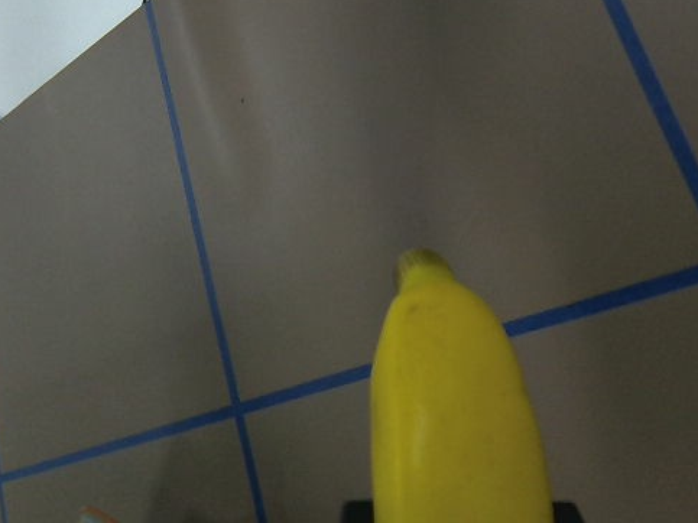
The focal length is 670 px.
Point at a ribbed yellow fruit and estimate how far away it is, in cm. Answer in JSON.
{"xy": [457, 450], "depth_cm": 12.1}
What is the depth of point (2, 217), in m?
0.78
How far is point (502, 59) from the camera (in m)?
0.45
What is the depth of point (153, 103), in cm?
64.2
